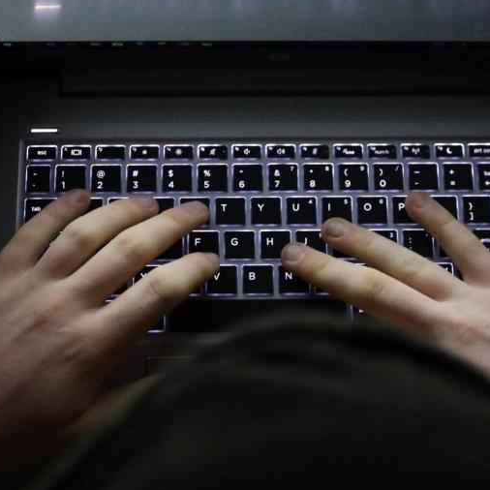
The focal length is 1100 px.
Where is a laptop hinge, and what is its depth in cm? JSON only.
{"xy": [279, 80], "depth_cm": 60.0}
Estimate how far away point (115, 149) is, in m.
0.593
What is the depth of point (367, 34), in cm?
59.1
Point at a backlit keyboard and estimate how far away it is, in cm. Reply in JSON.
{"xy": [298, 200], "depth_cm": 58.9}
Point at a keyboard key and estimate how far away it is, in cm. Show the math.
Location: (240, 312)
Edges: (168, 318), (345, 304)
Apparent size = √((345 - 168)² + (318 - 304)²) = 178 px
Physical size ≈ 9.1 cm
Depth = focal length × physical size / apparent size = 1100 × 9.1 / 178 = 56.2 cm
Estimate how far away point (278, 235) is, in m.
0.583
